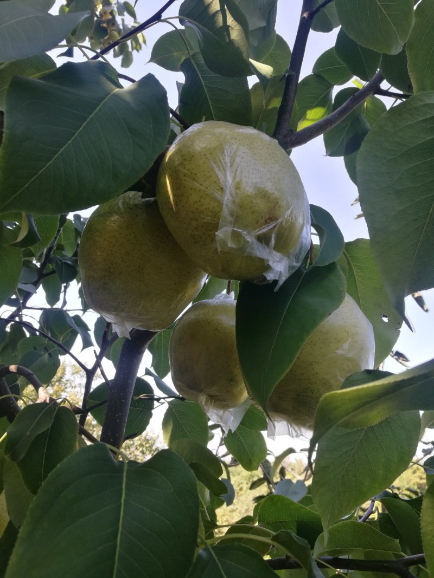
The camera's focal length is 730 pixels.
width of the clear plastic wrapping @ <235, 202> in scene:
3.6 inches
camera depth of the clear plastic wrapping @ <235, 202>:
14.5 inches
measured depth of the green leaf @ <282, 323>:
14.9 inches
